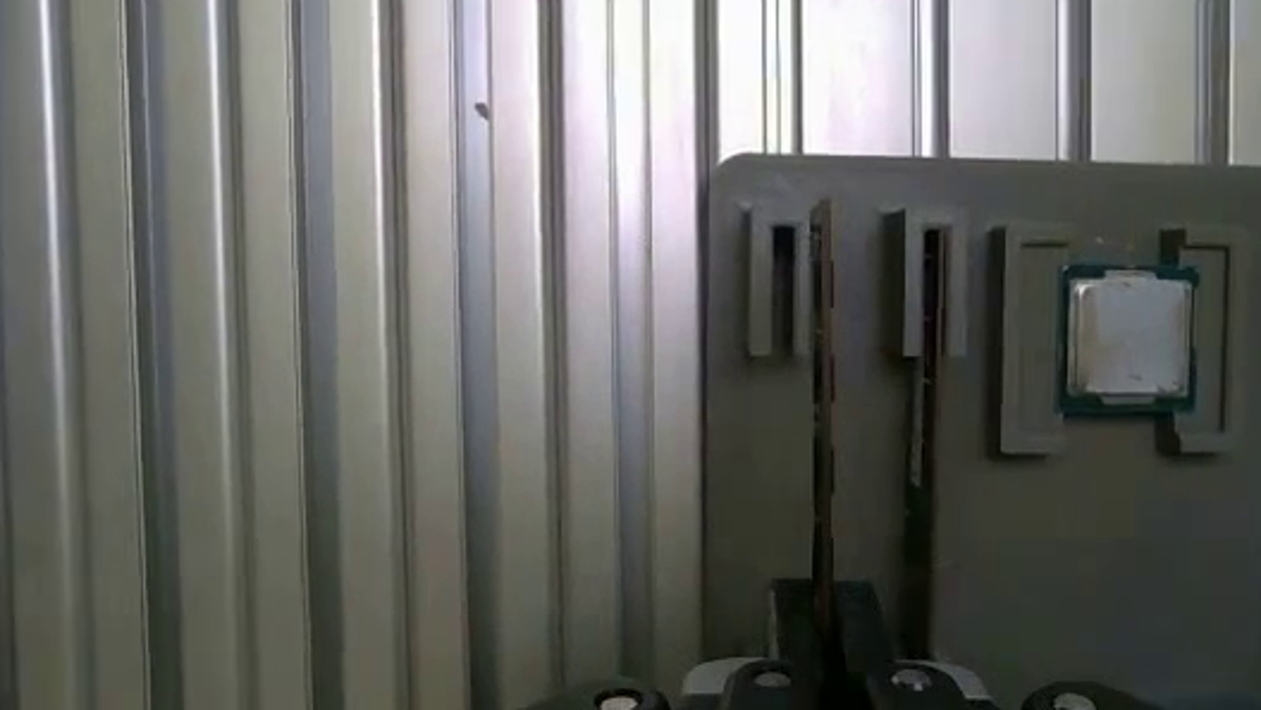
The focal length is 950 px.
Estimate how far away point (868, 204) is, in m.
0.239
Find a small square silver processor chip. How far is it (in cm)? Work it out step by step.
Pixel: (1126, 345)
Edges: (1129, 268), (1129, 409)
Apparent size = 409 - 268 = 141 px
Real size ≈ 3.5 cm
Depth = focal length · real size / apparent size = 950 · 3.5 / 141 = 23.6 cm
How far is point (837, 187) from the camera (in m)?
0.239
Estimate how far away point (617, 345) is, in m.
0.242
